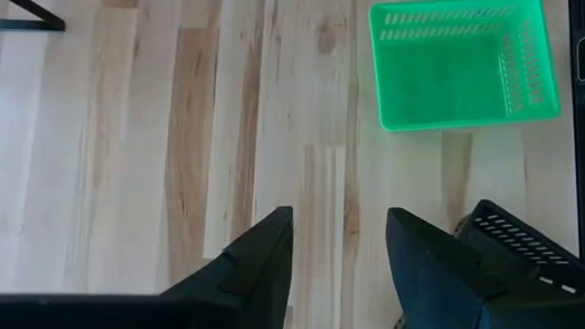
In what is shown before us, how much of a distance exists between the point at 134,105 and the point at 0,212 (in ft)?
0.540

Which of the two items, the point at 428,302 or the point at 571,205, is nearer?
the point at 428,302

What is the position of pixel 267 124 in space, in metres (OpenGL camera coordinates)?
(-0.024, 0.039, -0.360)

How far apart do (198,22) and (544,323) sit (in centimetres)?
39.2

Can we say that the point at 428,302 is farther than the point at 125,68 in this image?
No

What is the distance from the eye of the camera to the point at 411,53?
0.357m

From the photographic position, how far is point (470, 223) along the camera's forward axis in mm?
298

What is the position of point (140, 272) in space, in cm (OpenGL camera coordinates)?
(-14.5, -10.3, -35.4)

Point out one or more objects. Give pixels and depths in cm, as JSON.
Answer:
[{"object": "green basket", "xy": [462, 60], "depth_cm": 35.3}]

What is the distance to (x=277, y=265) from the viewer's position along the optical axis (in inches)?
3.08

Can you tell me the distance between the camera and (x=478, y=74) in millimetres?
351

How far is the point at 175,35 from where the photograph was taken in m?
0.376

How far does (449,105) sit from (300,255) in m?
0.207

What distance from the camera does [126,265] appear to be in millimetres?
356

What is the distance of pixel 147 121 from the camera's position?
368mm

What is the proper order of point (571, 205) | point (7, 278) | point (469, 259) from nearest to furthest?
point (469, 259), point (571, 205), point (7, 278)

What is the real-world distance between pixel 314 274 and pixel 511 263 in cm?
18.4

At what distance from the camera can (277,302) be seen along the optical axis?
8.1 cm
